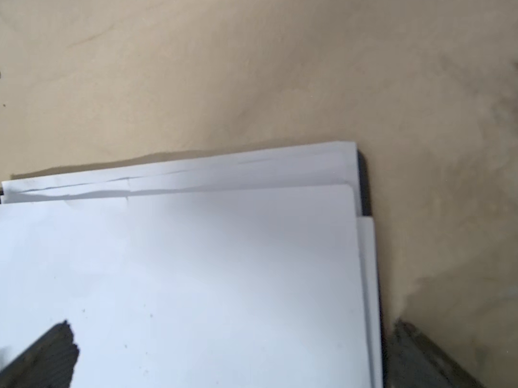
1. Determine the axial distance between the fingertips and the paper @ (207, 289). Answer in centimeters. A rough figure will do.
3
